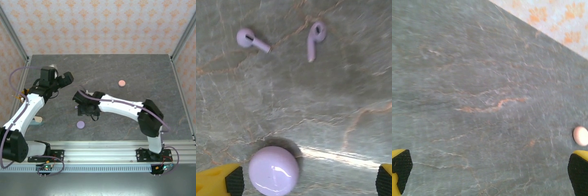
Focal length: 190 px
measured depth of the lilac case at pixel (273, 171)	0.175 metres.
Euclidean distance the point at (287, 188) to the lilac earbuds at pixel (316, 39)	0.136 metres.
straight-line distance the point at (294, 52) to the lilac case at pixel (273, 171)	0.112 metres.
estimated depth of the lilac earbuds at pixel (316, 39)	0.159 metres.
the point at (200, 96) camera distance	0.208 metres.
